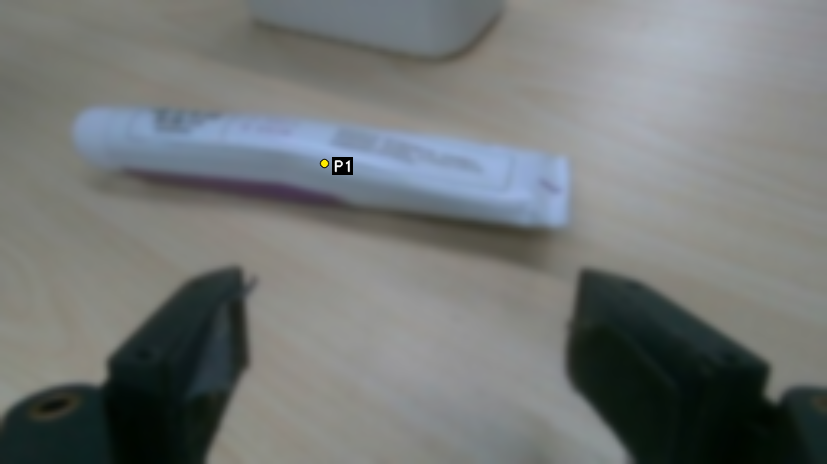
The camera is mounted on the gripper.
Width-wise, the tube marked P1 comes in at 0.026 metres.
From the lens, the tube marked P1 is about 0.168 metres away.
